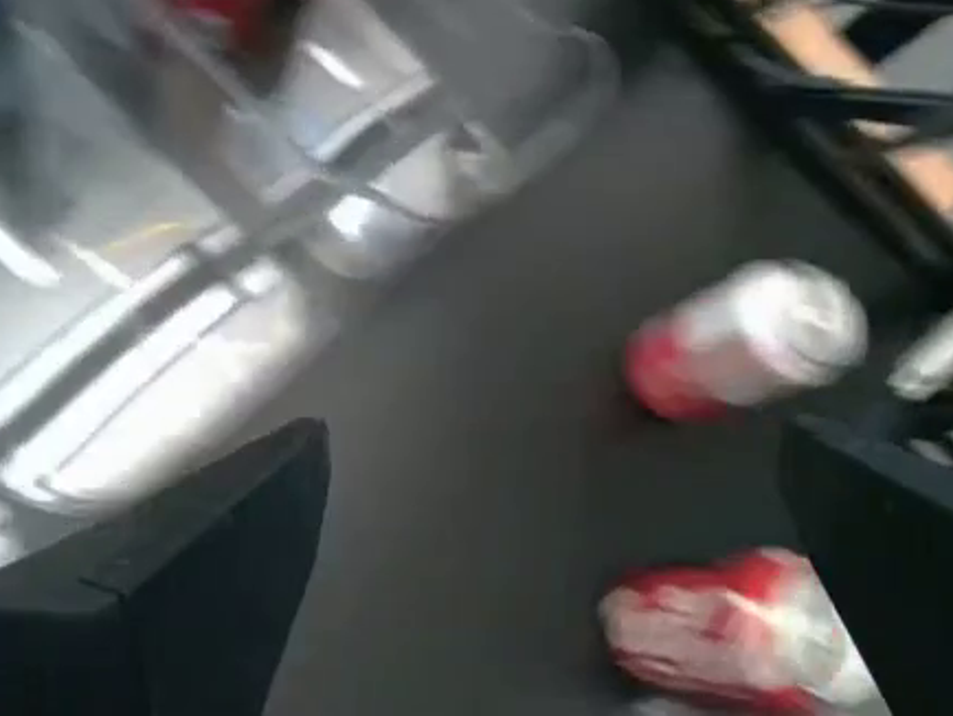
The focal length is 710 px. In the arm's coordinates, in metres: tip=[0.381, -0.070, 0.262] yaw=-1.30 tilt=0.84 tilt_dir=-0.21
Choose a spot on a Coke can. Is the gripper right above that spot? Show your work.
Coke can: at (760, 339)
Spot straight below the gripper: (251, 555)
Offset right in the picture: about 0.212 m
Offset up in the picture: about 0.102 m
Picture right, in the arm's axes = (cos(yaw), sin(yaw)) = (cos(-1.30), sin(-1.30)) = (0.267, -0.964)
Picture up, in the arm's axes = (-sin(yaw), cos(yaw)) = (0.964, 0.267)
Move = offset right * picture right + offset up * picture up = 0.212 * (0.267, -0.964) + 0.102 * (0.964, 0.267) = (0.155, -0.177) m
Target = tip + move = (0.381, -0.070) + (0.155, -0.177) = (0.536, -0.247) m
Length of the move = sqrt(0.155^2 + (-0.177)^2) = 0.235 m
Lined up (within 0.02 m)? 0.235 >= 0.02, so no
